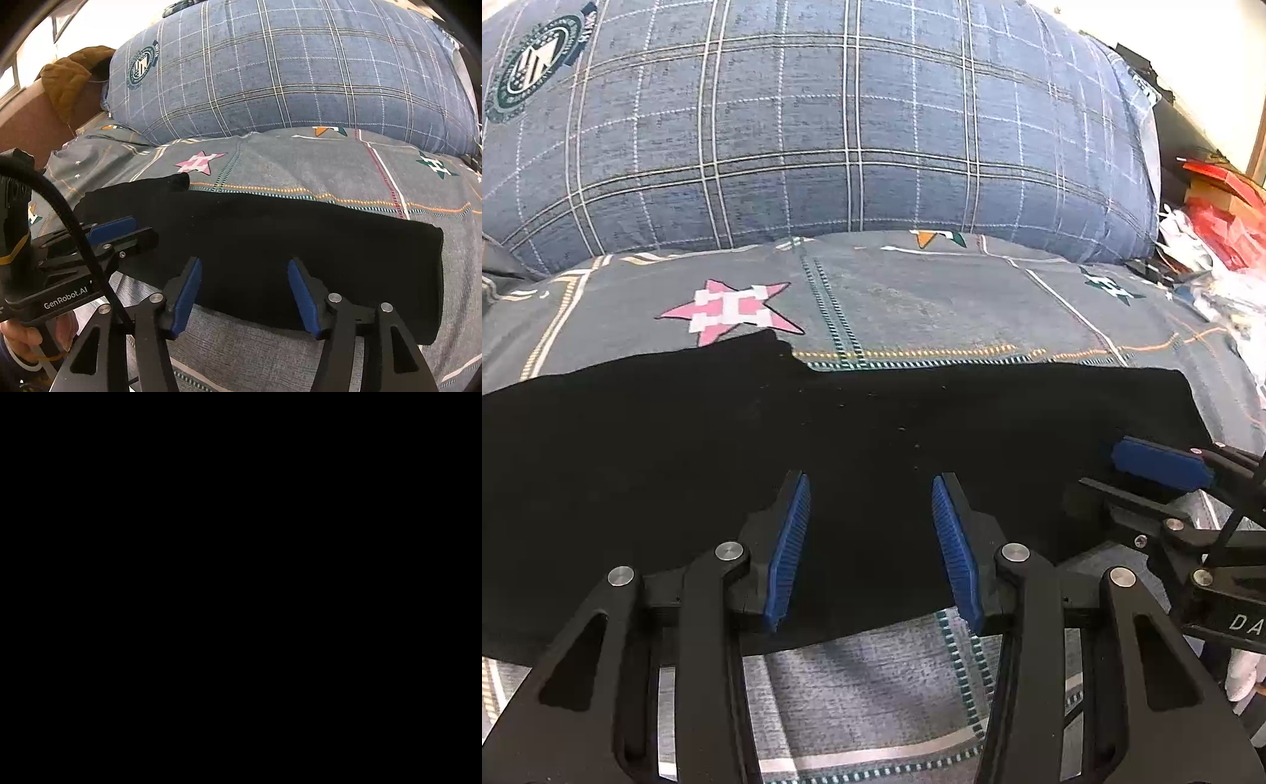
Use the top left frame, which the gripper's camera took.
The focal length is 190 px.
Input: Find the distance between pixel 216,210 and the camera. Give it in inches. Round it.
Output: 7 inches
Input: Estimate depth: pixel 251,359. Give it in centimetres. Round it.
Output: 11 centimetres
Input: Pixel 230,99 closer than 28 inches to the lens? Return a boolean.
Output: true
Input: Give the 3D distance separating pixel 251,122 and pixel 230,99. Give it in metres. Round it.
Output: 0.08 metres
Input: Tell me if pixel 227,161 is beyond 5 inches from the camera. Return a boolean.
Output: true
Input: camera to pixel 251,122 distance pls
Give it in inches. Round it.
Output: 16 inches
